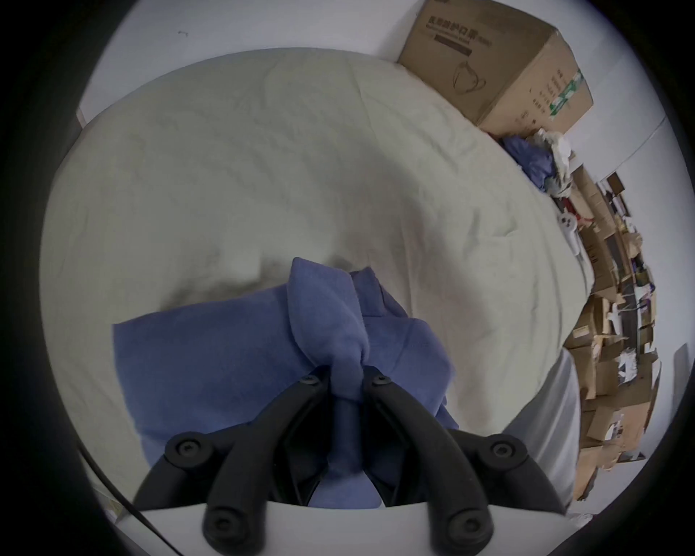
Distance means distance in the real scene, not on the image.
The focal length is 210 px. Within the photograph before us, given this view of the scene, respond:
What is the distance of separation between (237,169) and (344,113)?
0.667 feet

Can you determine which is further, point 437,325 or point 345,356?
point 437,325

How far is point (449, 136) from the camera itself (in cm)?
32.2

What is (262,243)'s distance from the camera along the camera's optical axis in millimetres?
167

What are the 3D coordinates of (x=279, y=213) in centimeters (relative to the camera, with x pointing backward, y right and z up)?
(-18.0, -6.4, 6.2)

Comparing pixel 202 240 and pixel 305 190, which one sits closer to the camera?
pixel 202 240

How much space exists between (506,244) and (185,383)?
1.368 ft

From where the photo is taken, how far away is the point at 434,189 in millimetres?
242

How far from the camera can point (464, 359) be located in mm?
177

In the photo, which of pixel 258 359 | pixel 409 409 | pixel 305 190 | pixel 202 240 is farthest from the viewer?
pixel 305 190

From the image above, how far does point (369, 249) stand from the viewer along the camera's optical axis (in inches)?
7.43

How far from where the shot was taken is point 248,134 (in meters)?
0.21

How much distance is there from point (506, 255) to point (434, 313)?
17.6 centimetres

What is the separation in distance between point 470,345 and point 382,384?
15.2cm

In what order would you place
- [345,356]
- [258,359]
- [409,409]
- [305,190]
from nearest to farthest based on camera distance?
[409,409], [345,356], [258,359], [305,190]

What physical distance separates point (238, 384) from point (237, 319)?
0.161ft

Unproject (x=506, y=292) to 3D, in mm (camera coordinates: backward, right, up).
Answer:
(-220, 212, -19)

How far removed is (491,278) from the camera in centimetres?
21.9

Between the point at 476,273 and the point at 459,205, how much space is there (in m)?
0.10

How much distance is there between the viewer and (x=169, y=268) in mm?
139

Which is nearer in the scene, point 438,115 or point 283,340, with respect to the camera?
point 283,340

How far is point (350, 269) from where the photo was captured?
179 mm

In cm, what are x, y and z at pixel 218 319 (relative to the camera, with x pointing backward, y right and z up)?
(-12.9, -9.4, -3.0)
